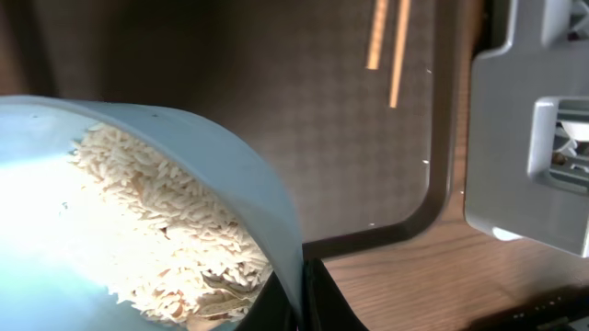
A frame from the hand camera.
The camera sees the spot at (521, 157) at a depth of 0.230 m.
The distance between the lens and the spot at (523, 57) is 0.215 m.
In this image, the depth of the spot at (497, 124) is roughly 0.244 m.
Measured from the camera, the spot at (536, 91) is 0.212 m away.
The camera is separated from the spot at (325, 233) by 0.261 m.
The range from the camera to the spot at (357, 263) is 0.280 m.
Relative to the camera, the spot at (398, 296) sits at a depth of 0.301 m.
